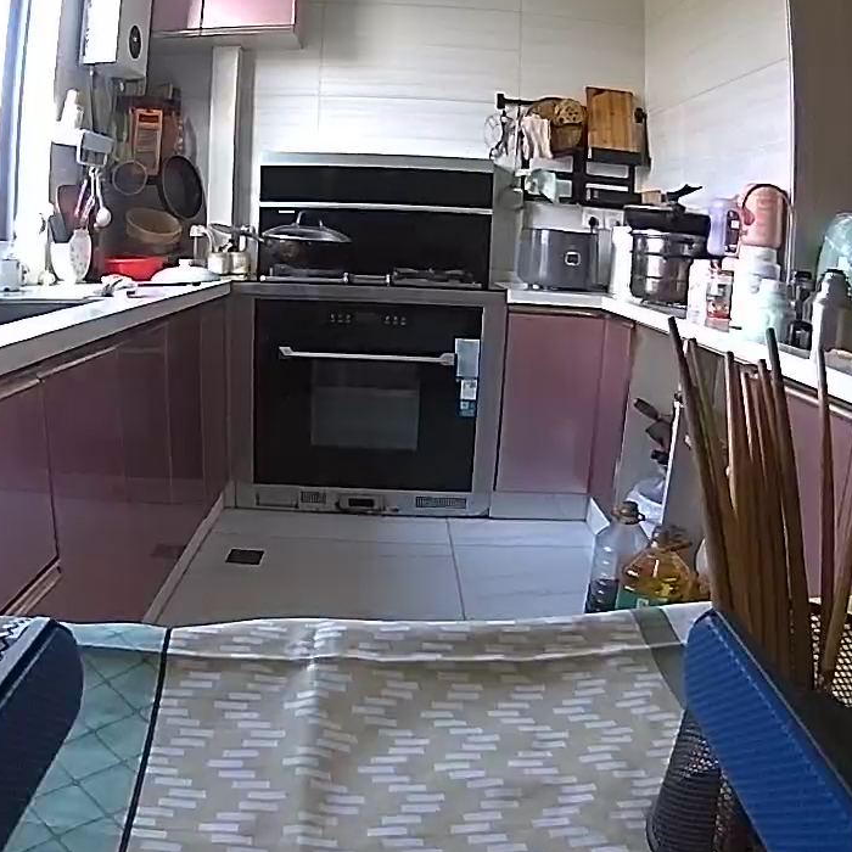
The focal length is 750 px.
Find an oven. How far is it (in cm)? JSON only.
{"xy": [370, 398], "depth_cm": 247.3}
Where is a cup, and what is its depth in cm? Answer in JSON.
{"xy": [702, 817], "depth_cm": 23.1}
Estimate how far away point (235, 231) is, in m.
2.699
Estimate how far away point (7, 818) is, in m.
0.078
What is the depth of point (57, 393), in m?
1.134
